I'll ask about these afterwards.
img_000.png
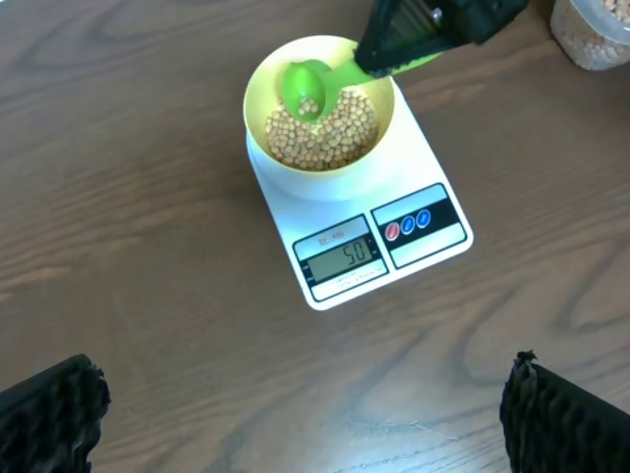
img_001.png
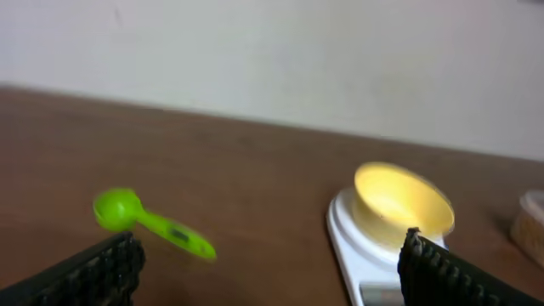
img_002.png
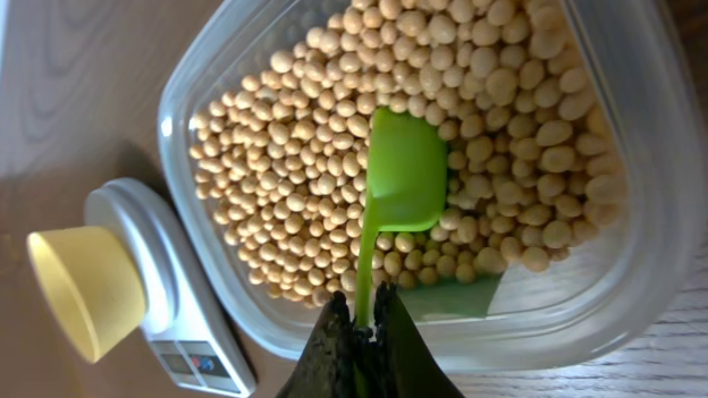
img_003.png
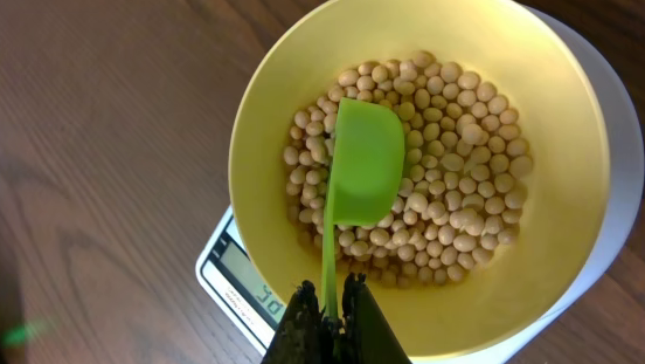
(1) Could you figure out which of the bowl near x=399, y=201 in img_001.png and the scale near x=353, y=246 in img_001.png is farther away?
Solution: the bowl
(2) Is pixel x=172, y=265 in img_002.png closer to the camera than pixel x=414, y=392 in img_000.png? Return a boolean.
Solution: true
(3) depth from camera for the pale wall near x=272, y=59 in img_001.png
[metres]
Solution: approx. 0.566 metres
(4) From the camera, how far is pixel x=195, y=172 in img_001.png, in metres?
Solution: approx. 0.424 metres
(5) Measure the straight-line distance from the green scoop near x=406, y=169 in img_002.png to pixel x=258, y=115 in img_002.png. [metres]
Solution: approx. 0.063 metres
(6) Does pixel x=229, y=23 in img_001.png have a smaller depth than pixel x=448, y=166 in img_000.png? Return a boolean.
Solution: false
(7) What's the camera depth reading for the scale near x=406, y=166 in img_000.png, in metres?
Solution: approx. 0.375 metres
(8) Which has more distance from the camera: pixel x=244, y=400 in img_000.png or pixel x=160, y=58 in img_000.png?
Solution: pixel x=160, y=58 in img_000.png
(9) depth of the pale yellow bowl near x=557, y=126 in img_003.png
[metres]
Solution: approx. 0.116 metres
